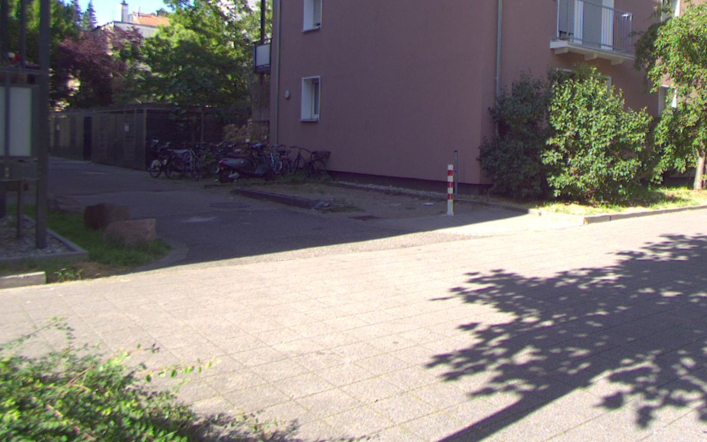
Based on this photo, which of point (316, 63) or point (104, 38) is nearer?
point (316, 63)

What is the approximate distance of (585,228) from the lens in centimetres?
1022

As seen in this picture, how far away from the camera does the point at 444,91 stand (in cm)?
1483

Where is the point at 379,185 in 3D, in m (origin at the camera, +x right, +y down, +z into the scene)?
(0.69, -0.90, 16.84)

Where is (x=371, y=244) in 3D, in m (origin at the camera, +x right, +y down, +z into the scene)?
(0.25, 0.30, 8.62)

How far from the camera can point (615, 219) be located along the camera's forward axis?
11.5 metres

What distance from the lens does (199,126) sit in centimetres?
2514

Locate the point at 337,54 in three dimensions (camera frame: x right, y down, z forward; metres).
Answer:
(-0.47, -4.72, 18.56)

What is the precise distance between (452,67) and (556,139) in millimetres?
3488

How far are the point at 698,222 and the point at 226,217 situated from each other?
838 cm

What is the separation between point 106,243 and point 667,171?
1699 cm

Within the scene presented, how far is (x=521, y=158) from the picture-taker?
1235 cm

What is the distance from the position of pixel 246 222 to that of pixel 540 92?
6.37 metres

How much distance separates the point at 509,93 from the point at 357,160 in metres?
5.26

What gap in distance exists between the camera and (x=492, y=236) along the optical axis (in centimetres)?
934

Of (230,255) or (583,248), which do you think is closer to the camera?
(230,255)

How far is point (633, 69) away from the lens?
1704 cm

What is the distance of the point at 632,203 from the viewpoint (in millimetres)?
12749

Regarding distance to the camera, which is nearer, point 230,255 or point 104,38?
point 230,255

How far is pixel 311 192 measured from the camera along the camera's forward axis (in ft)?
51.2

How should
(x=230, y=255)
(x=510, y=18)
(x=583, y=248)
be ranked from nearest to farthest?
(x=230, y=255) < (x=583, y=248) < (x=510, y=18)

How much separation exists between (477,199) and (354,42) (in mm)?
6852

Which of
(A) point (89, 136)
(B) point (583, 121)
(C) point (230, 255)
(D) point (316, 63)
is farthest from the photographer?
(A) point (89, 136)
